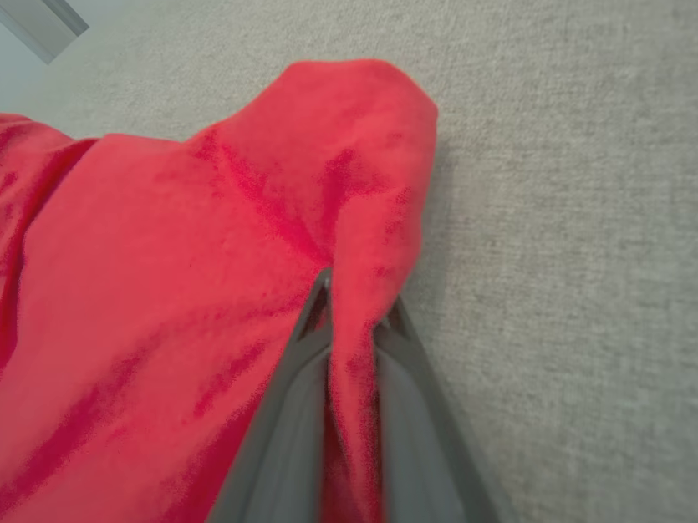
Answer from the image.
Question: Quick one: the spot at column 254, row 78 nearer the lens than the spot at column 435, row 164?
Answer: No.

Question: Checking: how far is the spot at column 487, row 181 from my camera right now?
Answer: 109 mm.

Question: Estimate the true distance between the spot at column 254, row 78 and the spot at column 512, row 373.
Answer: 166 mm.

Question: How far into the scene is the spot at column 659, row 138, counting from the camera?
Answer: 96 mm.

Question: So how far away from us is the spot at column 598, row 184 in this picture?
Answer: 96 mm.

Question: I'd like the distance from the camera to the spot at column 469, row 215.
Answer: 106 mm.

